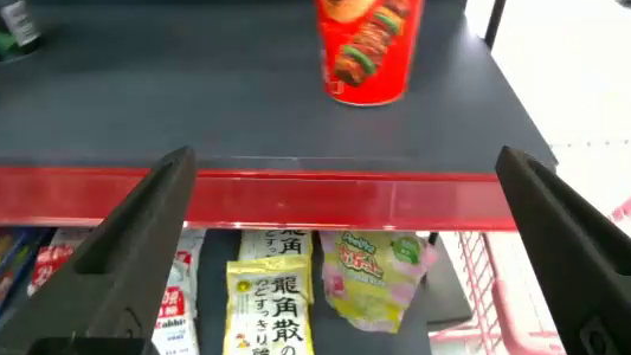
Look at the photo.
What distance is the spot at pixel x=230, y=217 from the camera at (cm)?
Maybe 24.6 centimetres.
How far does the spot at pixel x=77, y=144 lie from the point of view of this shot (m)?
0.259 metres, roughly.
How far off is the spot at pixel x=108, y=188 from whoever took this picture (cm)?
Depth: 24.4 centimetres.
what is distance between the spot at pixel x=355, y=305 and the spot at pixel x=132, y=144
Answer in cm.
Around 40.2 centimetres.
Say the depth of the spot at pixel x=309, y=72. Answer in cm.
Estimated at 32.6 centimetres.
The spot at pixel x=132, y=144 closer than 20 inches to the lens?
Yep
